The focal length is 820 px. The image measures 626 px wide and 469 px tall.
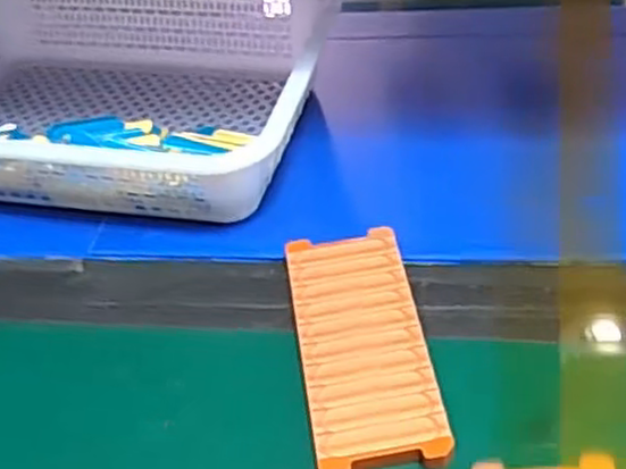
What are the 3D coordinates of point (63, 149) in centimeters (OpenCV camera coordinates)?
(-18.1, -6.2, 60.8)

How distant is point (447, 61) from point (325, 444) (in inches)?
15.88

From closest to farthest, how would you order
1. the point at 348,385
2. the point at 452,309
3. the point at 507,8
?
the point at 348,385 → the point at 452,309 → the point at 507,8

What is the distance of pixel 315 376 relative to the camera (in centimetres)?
48.7

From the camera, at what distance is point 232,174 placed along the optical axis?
57.1cm

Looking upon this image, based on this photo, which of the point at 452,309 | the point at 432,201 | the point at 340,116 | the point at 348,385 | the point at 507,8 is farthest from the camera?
the point at 507,8

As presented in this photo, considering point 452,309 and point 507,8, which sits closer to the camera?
point 452,309

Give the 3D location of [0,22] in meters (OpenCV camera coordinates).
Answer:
(-0.291, -0.199, 0.784)

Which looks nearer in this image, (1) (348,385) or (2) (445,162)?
(1) (348,385)

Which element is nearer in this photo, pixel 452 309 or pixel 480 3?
pixel 452 309

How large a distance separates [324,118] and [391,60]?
99mm

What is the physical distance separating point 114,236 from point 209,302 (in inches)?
4.21

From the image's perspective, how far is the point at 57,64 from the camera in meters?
0.802

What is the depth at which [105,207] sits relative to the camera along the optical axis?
0.617 m

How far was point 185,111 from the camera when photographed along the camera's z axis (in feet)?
2.379

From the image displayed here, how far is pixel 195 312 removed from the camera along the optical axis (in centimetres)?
54.4

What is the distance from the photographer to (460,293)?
54.1 cm

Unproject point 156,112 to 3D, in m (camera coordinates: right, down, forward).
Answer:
(-0.136, -0.107, 0.730)

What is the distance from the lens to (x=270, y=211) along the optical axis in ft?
2.007

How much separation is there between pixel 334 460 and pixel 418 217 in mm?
215

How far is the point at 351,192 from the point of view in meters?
0.627

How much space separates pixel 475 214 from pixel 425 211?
3.7 cm

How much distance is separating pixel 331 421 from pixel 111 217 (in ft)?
0.824
